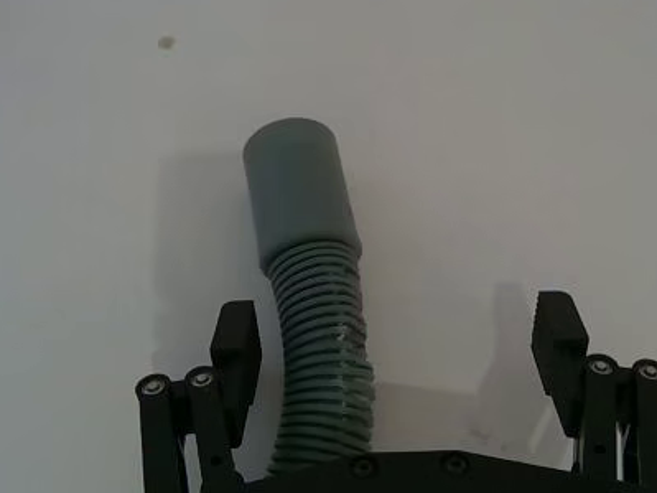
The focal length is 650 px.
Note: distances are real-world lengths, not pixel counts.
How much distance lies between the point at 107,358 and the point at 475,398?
0.333 feet

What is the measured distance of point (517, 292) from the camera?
0.616 ft

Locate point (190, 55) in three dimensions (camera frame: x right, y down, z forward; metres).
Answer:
(-0.050, -0.070, 0.238)

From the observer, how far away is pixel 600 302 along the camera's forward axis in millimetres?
185

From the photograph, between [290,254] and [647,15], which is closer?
[290,254]

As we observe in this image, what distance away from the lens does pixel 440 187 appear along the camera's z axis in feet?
0.693

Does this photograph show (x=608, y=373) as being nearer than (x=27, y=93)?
Yes

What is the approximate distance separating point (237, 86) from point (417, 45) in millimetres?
70

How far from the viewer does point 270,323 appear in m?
0.187

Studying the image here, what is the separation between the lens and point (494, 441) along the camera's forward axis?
16.7 cm

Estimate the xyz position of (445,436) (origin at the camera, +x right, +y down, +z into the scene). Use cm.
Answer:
(3.1, 4.9, 16.7)

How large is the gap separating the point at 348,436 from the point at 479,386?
0.175 ft

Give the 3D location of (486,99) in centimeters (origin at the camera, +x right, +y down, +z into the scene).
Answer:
(5.8, -5.3, 23.1)

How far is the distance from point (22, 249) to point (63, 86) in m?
0.062

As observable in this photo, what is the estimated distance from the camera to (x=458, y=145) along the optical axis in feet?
0.725

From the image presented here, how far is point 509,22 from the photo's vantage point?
0.822 ft

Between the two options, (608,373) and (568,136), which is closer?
(608,373)

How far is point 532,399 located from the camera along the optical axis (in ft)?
0.563

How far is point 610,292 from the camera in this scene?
7.37 inches

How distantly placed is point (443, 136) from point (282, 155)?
0.257 ft

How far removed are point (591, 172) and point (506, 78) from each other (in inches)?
1.97
